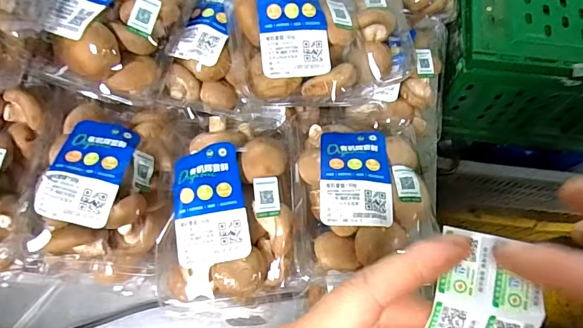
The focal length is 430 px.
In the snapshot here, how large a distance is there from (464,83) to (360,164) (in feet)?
1.09

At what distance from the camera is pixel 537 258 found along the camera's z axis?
14.3 centimetres

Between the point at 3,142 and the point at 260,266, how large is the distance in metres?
0.27

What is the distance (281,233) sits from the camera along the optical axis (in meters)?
0.35

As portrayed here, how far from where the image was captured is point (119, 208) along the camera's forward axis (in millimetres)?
360

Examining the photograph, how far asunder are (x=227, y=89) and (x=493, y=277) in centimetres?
34.1

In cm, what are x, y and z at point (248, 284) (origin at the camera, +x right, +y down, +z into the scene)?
(-3.5, 9.7, 34.4)

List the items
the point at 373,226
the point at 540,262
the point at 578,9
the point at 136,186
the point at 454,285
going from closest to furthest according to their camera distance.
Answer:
the point at 540,262 → the point at 454,285 → the point at 373,226 → the point at 136,186 → the point at 578,9

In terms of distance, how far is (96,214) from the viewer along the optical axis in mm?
352

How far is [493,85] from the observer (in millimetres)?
612

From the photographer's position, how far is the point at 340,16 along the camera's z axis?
1.288ft

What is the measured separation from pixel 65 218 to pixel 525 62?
563 millimetres

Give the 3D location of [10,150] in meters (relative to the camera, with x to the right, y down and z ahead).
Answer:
(-0.262, -0.013, 0.402)

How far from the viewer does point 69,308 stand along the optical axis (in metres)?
0.46

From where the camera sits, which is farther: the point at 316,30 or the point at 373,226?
the point at 316,30

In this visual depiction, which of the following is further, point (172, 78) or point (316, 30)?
point (172, 78)

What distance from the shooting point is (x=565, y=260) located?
0.14 meters

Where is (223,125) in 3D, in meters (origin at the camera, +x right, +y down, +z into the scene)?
(-0.064, -0.036, 0.402)

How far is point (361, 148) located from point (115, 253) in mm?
247

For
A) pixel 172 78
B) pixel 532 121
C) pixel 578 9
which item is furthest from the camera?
pixel 532 121

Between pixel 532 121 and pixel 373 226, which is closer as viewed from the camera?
pixel 373 226

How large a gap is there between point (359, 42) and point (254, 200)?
0.18 meters

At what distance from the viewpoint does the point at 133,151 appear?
1.234 feet
